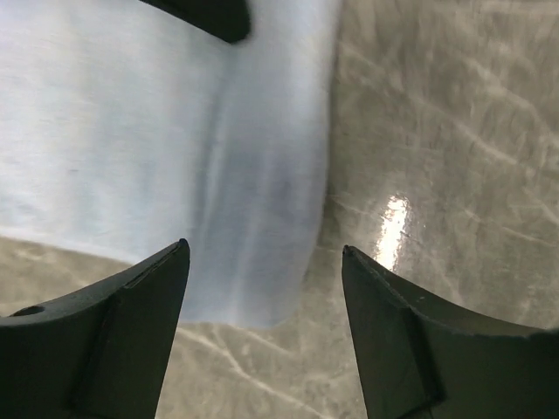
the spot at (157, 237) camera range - 8.6 in
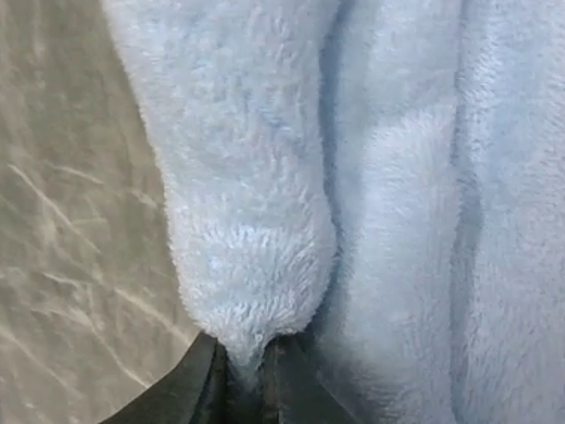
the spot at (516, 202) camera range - 5.0 in
